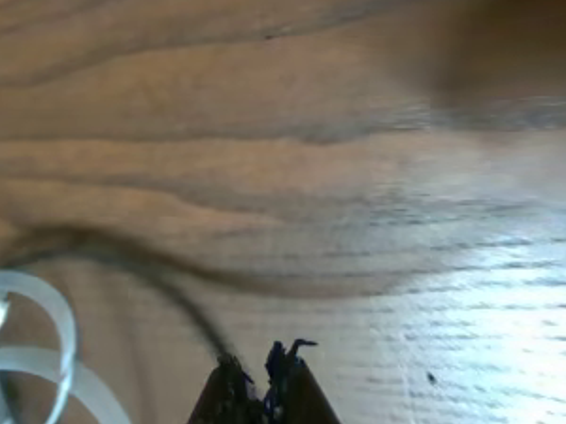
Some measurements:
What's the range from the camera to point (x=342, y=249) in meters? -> 0.155 m.
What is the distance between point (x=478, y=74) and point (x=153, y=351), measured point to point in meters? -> 0.140 m.
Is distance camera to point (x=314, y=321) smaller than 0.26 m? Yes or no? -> Yes.
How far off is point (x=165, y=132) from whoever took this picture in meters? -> 0.168 m.
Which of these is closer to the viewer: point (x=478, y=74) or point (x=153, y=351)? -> Point (x=478, y=74).
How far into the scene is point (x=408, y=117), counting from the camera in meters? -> 0.134 m.
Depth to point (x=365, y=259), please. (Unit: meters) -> 0.153 m.
